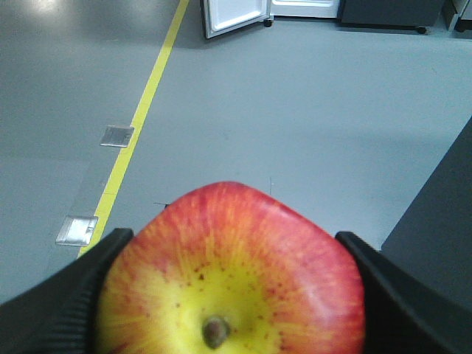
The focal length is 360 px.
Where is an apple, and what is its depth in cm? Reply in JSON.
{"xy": [230, 273], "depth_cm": 9.2}
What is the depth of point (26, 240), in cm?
129.9
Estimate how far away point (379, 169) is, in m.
1.434
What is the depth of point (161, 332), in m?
0.085
